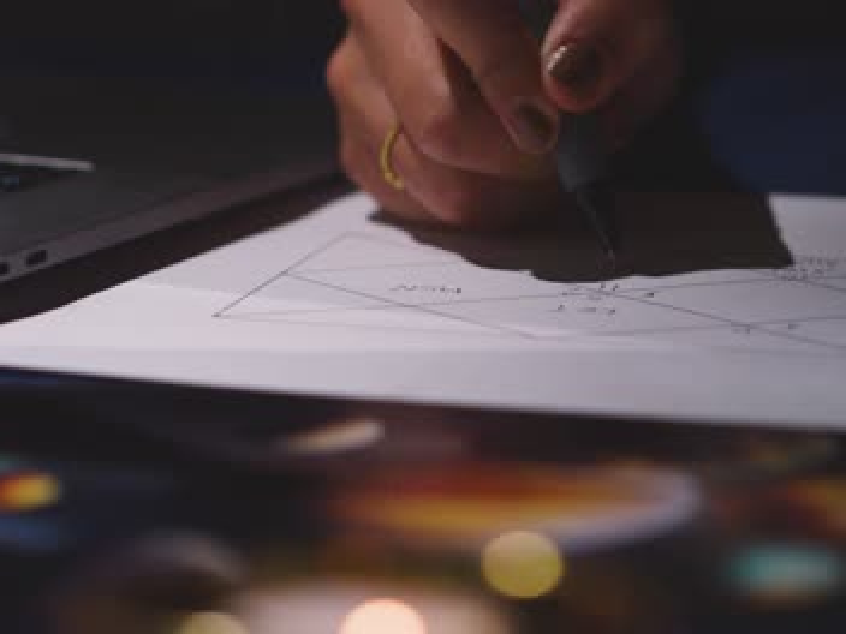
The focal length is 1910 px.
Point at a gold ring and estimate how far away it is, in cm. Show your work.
Location: (388, 157)
Opposite edges: (392, 126), (392, 188)
Span in pixels = 188 - 126 = 62 px
Physical span ≈ 1.8 cm
Distance from the camera = focal length × physical span / span in pixels = 1910 × 1.8 / 62 = 55.5 cm
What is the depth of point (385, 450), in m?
0.375
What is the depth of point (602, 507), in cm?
35.5
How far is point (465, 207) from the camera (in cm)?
53.2
